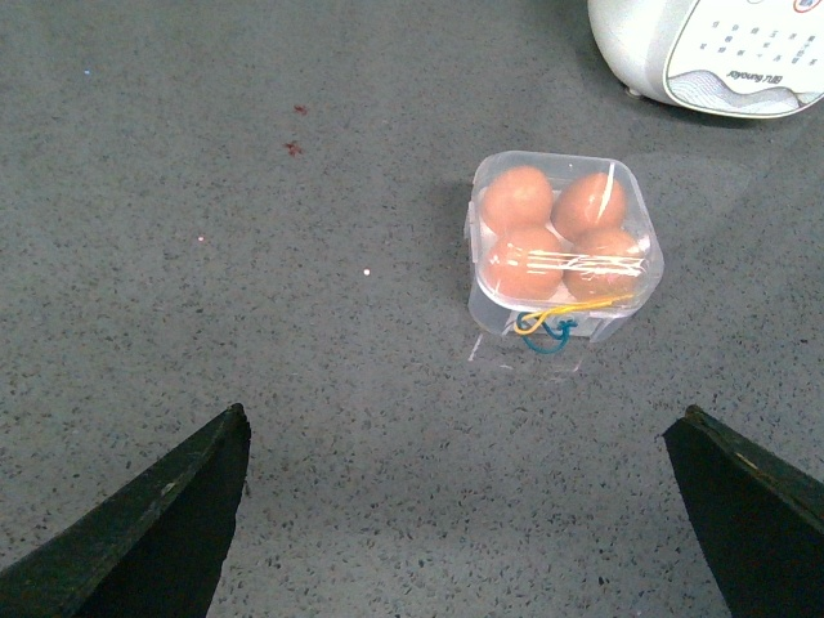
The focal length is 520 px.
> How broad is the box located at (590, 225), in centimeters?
Around 10.2 cm.
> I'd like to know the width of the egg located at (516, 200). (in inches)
Around 1.7 in.
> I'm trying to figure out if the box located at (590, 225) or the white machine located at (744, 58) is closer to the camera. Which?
The box.
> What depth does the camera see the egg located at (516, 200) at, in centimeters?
Around 28.6 cm.
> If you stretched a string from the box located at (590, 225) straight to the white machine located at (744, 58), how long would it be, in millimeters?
Around 229 mm.
